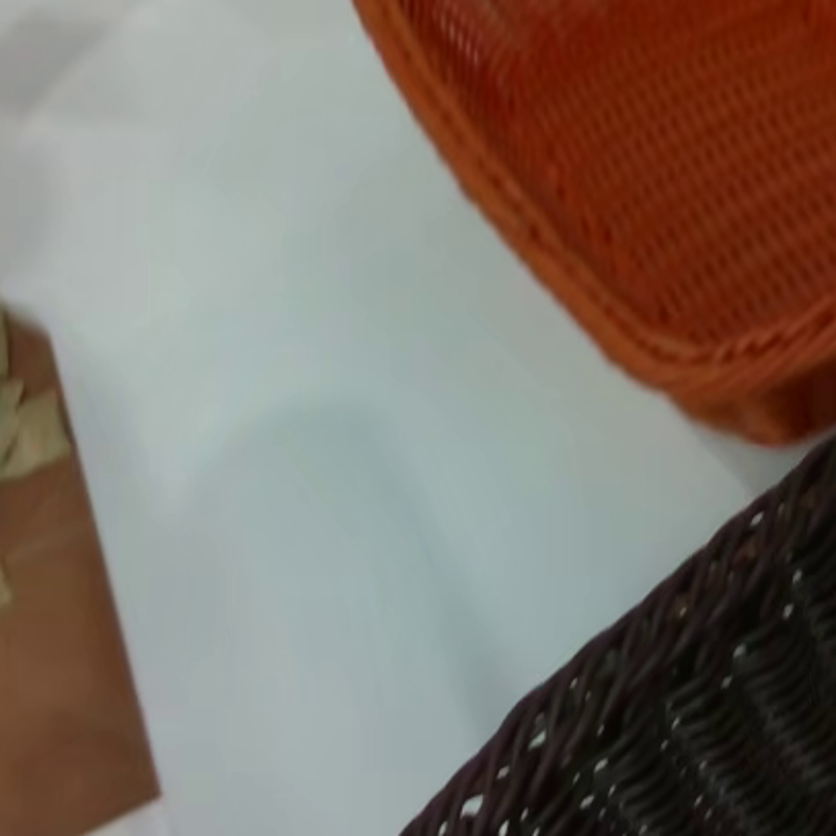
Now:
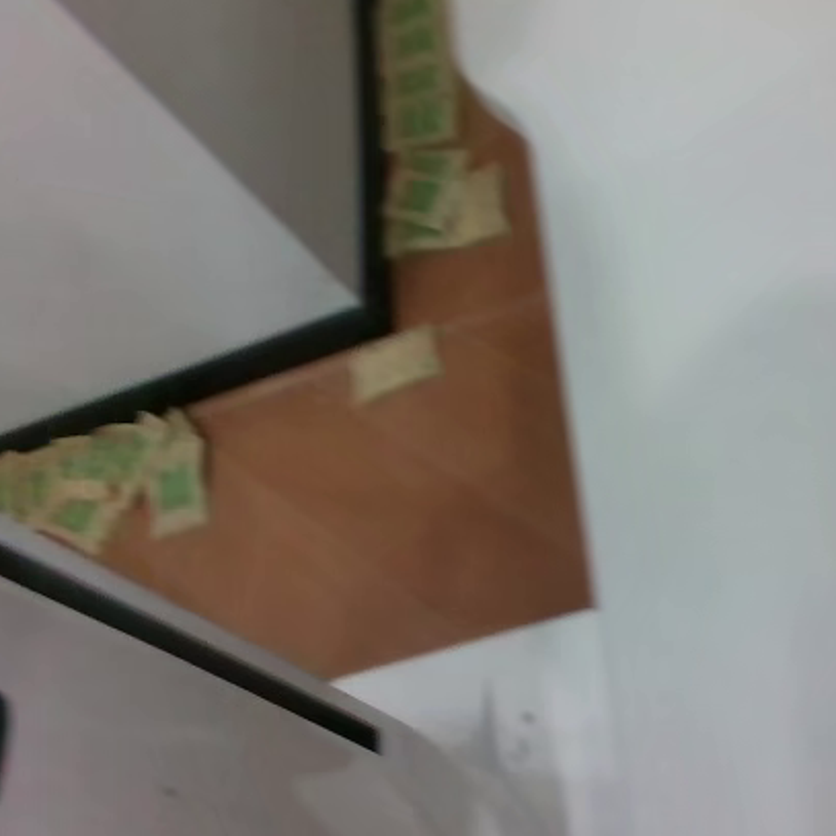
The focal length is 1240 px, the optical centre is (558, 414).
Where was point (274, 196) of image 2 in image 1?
out of view
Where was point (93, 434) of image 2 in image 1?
out of view
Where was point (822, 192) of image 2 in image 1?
[284, 341]
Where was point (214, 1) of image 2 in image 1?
out of view
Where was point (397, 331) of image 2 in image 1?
out of view
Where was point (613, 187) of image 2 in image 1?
[123, 358]
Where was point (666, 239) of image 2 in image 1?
[170, 390]
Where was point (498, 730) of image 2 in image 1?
out of view
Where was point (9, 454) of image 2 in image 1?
out of view
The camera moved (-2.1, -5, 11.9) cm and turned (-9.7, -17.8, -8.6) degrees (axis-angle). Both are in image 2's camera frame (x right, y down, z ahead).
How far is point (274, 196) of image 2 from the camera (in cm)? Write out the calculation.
In image 1: out of view, so can't triangulate
Estimated depth: about 124.4 cm
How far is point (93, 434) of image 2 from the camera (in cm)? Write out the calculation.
In image 1: out of view, so can't triangulate
Estimated depth: about 154.7 cm
